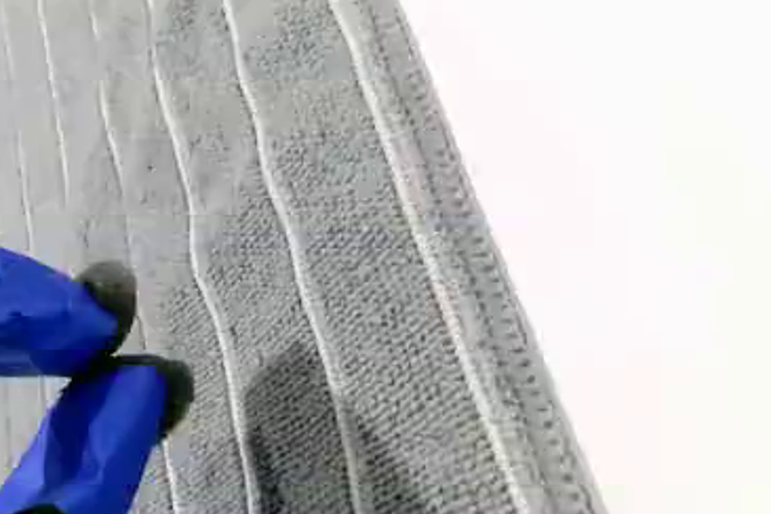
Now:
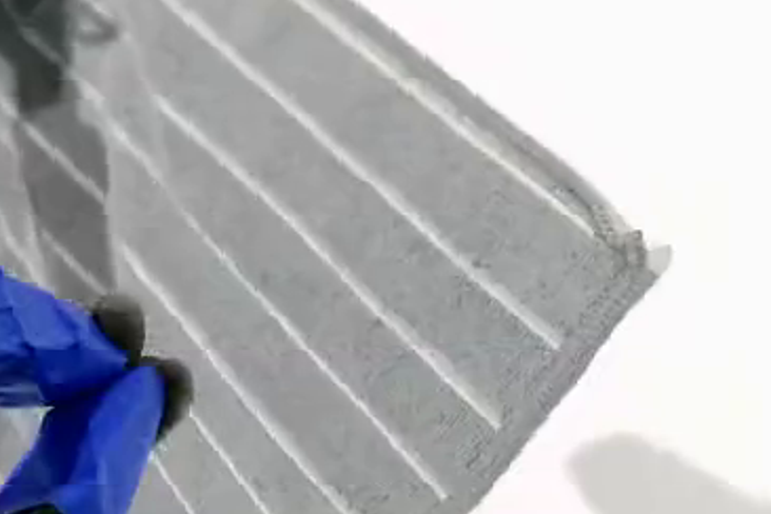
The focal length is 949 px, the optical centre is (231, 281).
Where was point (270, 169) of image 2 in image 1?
[176, 63]
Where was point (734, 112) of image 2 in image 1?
out of view
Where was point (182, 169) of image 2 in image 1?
[105, 65]
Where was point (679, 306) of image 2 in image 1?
[601, 298]
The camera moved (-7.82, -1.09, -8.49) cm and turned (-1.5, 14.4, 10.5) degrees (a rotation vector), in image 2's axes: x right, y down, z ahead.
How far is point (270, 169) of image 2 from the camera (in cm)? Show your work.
Same point in image 1: (176, 63)
Lens distortion: small
With the camera's turn undone = (176, 63) rotated by (1.5, -14.4, -10.5) degrees = (-117, 62)
Shift in x = -117 - 270 = -387 px
Pixels from centre = -117 - 231 = -348 px
Depth = (focal length * move right - pixels from centre * move ahead) / shift = (949 * (-7.82) - (-348) * (-8.49)) / (-387) = (-7421.18 - 2954.52) / (-387) = -10375.7 / (-387) = 26.8 cm
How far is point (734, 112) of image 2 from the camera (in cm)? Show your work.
Same point in image 1: out of view, so can't triangulate
Depth by eye ~ 18.5 cm
